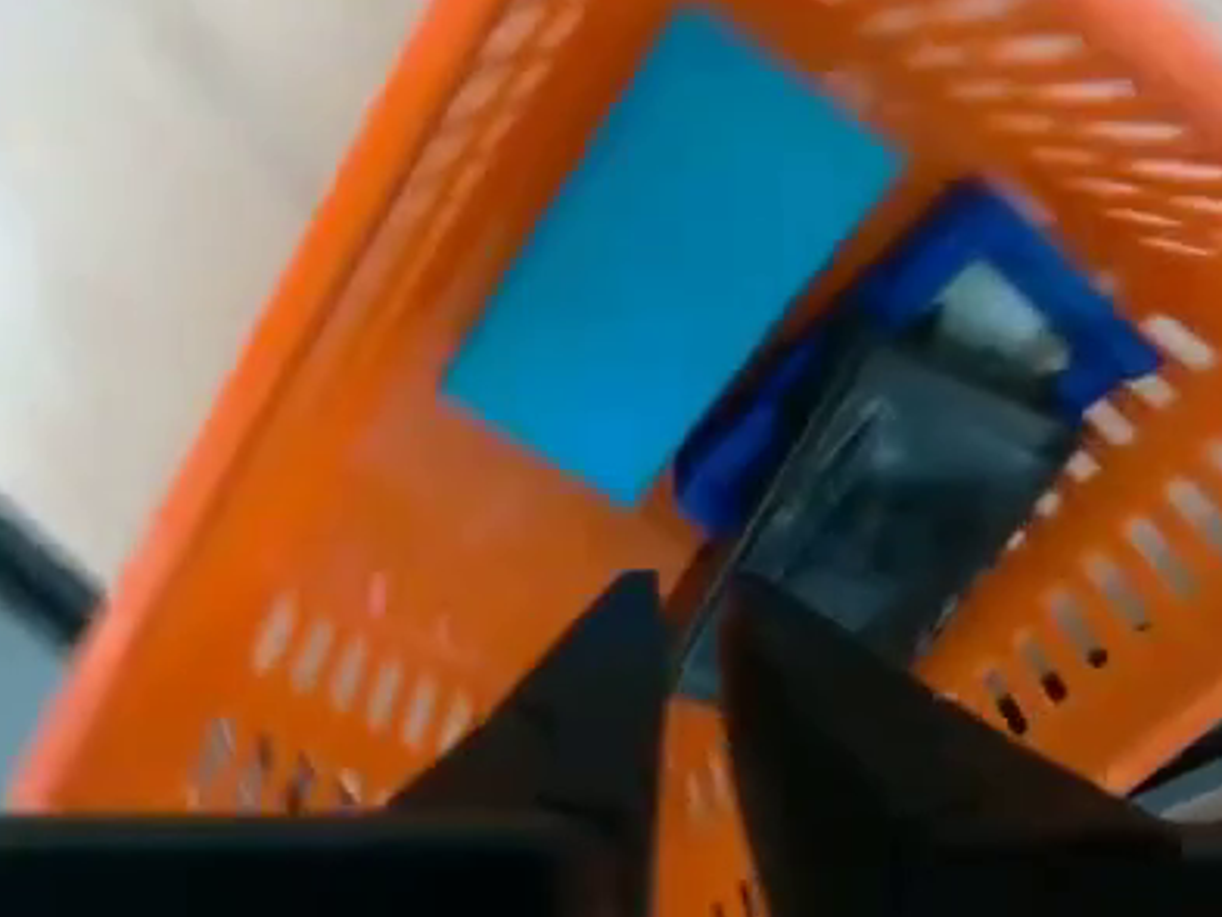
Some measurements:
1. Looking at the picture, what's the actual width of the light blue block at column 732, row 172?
Roughly 3.2 cm.
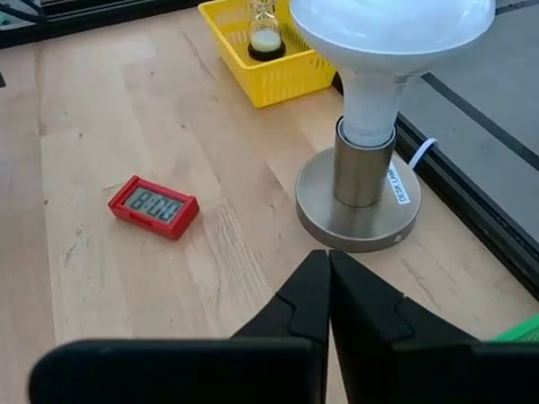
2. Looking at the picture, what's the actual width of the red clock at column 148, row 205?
Roughly 3.5 cm.
